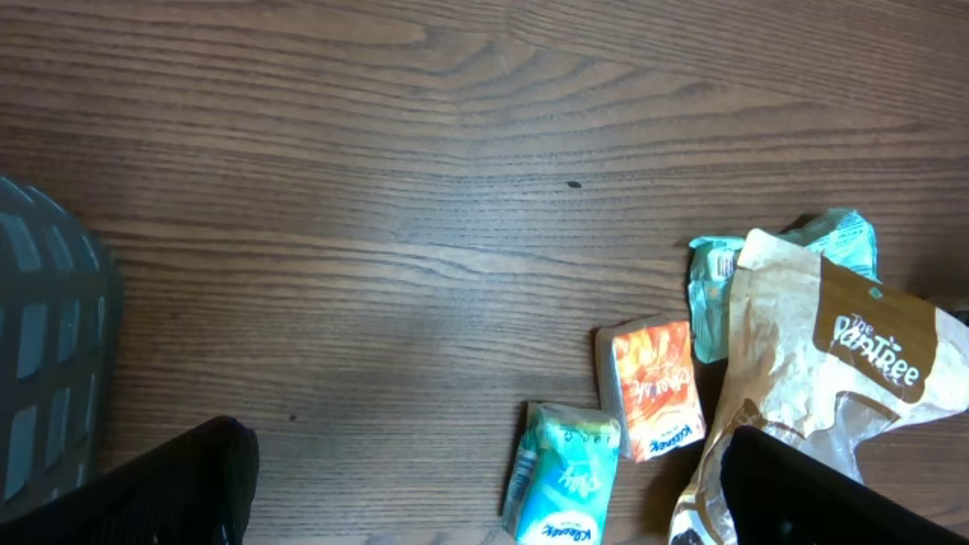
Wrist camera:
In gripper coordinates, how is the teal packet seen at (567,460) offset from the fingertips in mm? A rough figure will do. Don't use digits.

forty-three millimetres to the right, then one hundred thirty millimetres down, then one hundred eighteen millimetres forward

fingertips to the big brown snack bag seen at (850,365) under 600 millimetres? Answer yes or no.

yes

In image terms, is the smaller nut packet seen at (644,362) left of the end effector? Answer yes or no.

no

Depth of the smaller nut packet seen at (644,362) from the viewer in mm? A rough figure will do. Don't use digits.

two hundred seventy-seven millimetres

